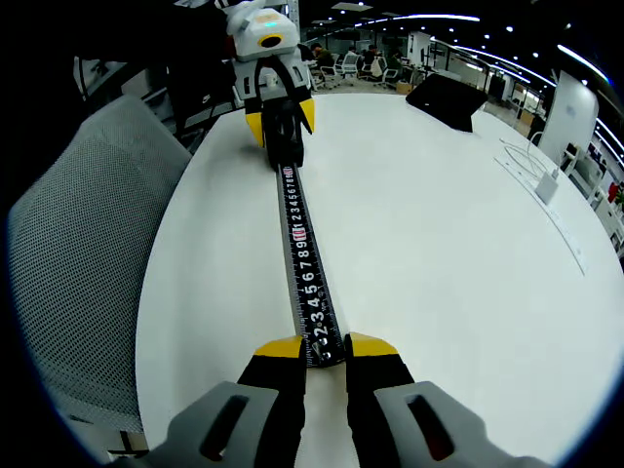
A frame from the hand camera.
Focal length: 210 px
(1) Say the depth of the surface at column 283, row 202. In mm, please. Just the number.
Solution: 199
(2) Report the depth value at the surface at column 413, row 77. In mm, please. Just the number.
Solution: 3232
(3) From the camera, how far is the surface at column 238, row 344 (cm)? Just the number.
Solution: 12.5
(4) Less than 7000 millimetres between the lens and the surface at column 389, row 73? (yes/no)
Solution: yes
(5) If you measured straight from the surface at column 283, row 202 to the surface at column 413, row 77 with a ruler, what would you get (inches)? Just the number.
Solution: 203.5
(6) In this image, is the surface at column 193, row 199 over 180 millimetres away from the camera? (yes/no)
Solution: yes
